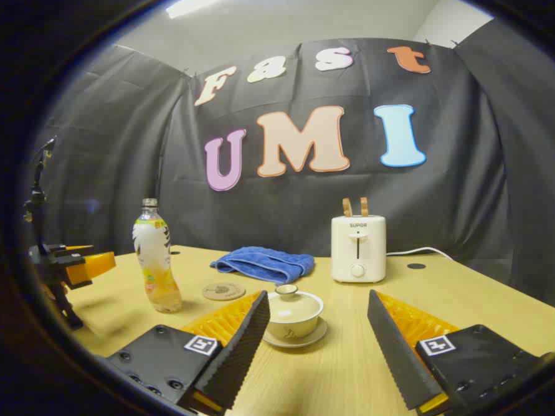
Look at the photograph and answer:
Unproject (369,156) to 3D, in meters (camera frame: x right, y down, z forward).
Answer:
(0.355, -0.242, 0.717)

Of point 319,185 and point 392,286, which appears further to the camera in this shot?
point 319,185

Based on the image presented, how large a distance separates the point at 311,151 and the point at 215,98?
78.5cm

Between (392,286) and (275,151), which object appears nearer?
(392,286)

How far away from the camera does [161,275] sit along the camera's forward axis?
283 mm

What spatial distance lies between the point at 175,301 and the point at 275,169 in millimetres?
711

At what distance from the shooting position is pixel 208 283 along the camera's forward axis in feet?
1.527

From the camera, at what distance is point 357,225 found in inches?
16.77

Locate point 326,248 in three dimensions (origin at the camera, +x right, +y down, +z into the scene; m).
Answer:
(0.197, 0.190, 0.787)

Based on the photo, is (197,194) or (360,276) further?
(197,194)

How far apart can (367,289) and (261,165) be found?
0.720 m

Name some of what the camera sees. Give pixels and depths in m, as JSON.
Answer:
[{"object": "teacup", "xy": [294, 315], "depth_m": 0.202}, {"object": "toaster", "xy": [358, 248], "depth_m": 0.418}, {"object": "bottle", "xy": [155, 259], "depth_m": 0.279}, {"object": "round coaster", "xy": [223, 291], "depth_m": 0.403}, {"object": "cloth", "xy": [264, 264], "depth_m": 0.519}]

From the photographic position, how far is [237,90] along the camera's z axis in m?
0.995

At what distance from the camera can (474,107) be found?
1.439 ft

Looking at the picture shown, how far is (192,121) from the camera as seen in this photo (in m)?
1.051

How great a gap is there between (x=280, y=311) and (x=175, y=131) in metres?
1.312

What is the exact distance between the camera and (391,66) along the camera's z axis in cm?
67.9

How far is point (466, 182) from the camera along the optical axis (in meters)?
0.489
